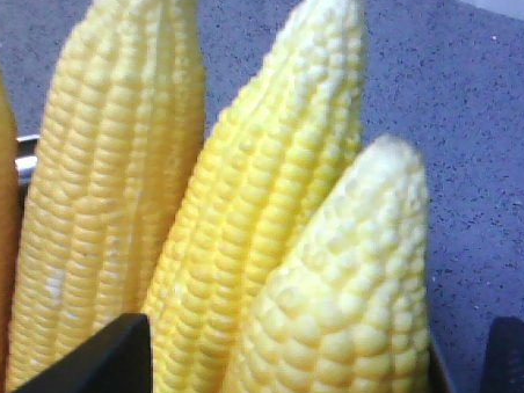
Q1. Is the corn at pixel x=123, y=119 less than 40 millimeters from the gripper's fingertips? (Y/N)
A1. N

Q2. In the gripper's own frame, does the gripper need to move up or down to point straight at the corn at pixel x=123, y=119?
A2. up

